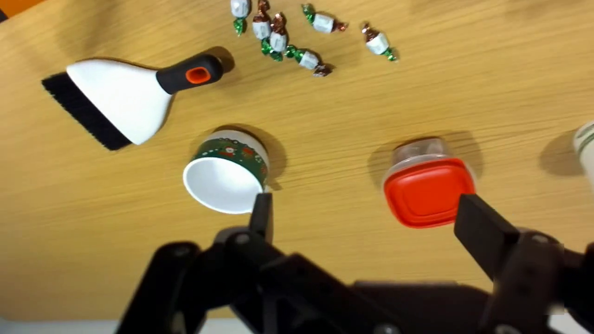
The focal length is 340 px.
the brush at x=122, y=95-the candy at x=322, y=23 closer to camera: the candy
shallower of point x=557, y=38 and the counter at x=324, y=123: point x=557, y=38
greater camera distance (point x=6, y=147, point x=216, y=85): point x=6, y=147
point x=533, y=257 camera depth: 11 cm
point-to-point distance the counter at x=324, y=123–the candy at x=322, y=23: 15 cm
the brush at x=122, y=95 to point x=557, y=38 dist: 55 cm
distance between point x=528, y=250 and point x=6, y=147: 83 cm
